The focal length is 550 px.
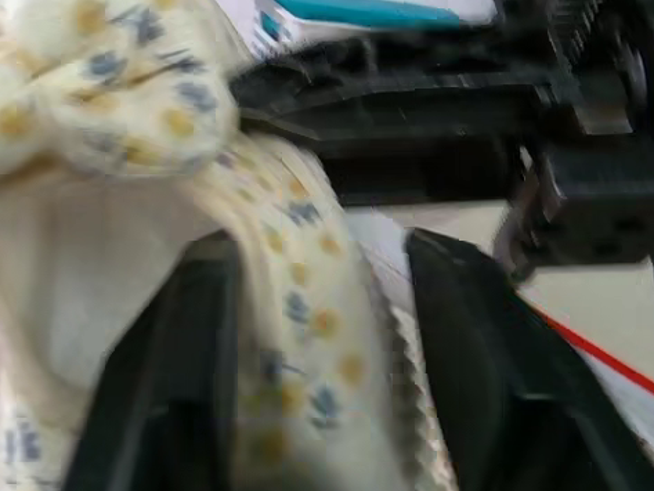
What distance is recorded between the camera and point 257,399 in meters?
0.09

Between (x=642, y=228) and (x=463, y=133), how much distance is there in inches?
1.66

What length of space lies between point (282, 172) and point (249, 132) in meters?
0.01

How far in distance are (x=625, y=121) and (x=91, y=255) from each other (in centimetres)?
10.5

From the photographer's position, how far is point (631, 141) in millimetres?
106

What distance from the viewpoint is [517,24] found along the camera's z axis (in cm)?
11.0

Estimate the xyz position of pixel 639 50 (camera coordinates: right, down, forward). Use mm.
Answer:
(59, -37, 106)

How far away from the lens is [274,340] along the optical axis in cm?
8.5

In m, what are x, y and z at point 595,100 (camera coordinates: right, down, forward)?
(0.051, -0.028, 0.107)

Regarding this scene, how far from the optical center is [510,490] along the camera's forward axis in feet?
0.24

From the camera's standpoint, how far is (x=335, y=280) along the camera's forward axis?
0.10m

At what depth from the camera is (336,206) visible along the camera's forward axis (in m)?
0.11

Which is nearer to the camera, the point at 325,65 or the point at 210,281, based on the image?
the point at 210,281

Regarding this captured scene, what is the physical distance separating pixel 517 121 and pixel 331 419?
0.220 ft

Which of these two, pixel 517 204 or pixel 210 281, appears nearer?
pixel 210 281

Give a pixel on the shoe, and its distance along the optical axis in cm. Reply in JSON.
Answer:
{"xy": [317, 316], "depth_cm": 9.1}

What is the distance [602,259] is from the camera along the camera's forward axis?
0.13 metres
